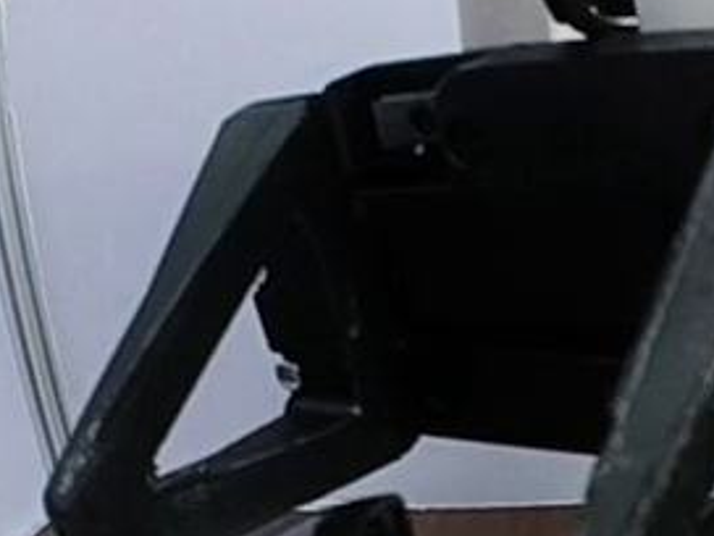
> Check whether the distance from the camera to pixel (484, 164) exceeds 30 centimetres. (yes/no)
no
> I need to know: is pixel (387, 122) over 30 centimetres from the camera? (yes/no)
no
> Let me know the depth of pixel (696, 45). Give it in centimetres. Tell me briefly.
It's roughly 10.6 centimetres from the lens.
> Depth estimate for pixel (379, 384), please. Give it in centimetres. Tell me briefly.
Depth: 14.9 centimetres.
